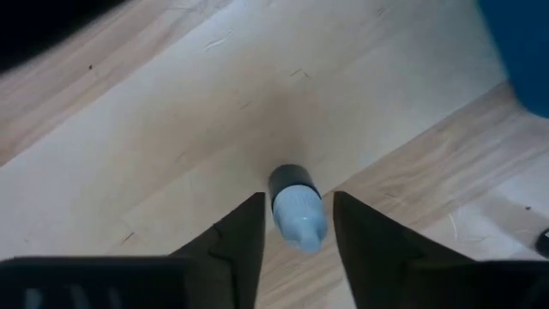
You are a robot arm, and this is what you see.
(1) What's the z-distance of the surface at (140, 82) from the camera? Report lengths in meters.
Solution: 0.109
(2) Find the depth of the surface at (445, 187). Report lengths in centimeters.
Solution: 13.4
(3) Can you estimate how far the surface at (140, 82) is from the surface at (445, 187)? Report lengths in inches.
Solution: 5.7
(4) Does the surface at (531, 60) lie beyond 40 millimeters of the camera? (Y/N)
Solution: Y
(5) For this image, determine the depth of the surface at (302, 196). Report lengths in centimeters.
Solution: 9.1
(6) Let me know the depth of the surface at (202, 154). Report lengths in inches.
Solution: 4.7
